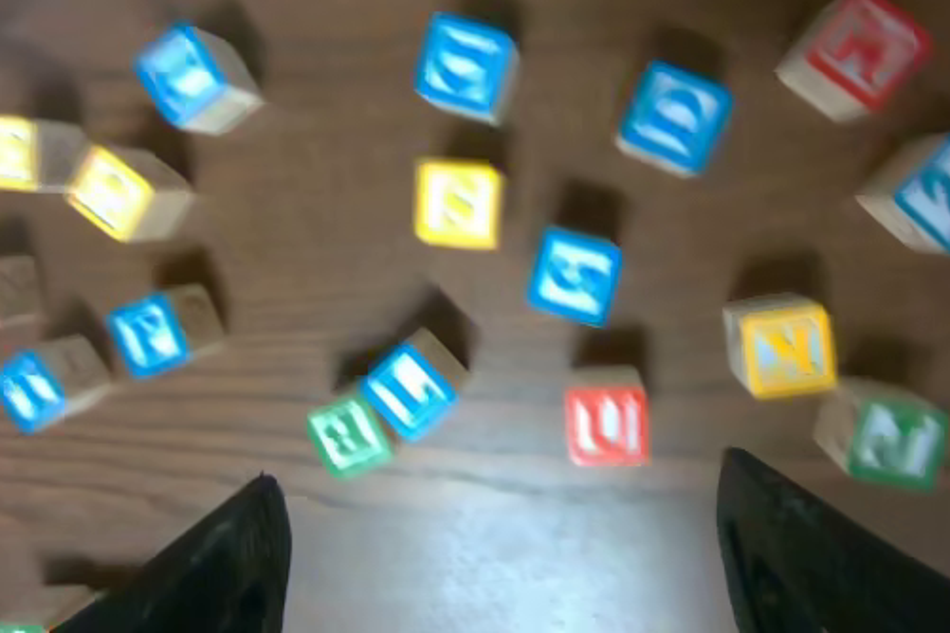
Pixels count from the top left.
Q: how far in front of the tool tip is the yellow-faced cube at x=457, y=217, along the approach
A: Around 15.5 centimetres forward.
Q: how far in front of the tool tip is the green-edged cube at x=347, y=434, along the approach
A: Around 13.6 centimetres forward.
Q: pointing line of jaws within 5 centimetres of the green-edged cube at x=347, y=434
Write 1 for yes and 0 for no.
A: 0
Q: Looking at the image, does the yellow-faced cube at x=457, y=217 sit to the right of the end effector? Write 1 for yes and 0 for no.
A: 0
